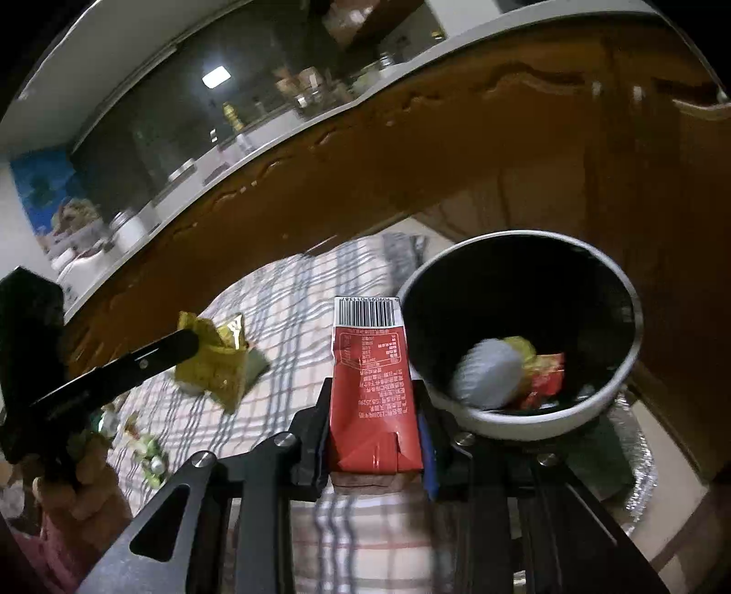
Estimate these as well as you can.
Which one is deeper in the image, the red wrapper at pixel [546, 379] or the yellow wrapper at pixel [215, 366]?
The red wrapper

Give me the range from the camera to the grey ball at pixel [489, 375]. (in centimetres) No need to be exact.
26 centimetres

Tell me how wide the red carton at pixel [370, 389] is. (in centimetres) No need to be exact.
3 centimetres

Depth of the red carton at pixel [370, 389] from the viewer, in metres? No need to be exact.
0.10 metres

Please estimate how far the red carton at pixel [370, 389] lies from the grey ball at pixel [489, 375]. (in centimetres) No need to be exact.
20 centimetres

